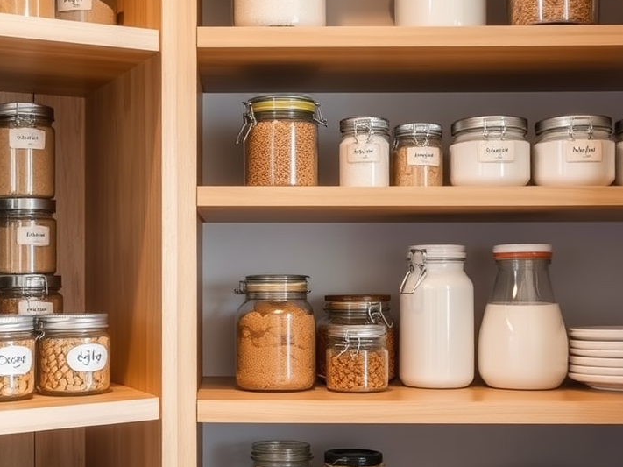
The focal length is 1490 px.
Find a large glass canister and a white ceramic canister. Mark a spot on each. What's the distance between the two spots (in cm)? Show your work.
Large glass canister: pixel (522, 323), depth ~ 238.1 cm
White ceramic canister: pixel (436, 319), depth ~ 239.7 cm
Difference across the image ~ 13.6 cm
Depth difference = 239.7 - 238.1 = 1.6 cm
Total distance = sqrt(difference across the image**2 + depth difference**2) = sqrt(13.6**2 + 1.6**2) = 13.7 cm
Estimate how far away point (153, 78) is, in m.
2.280
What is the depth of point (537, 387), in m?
2.388
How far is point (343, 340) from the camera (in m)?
2.390
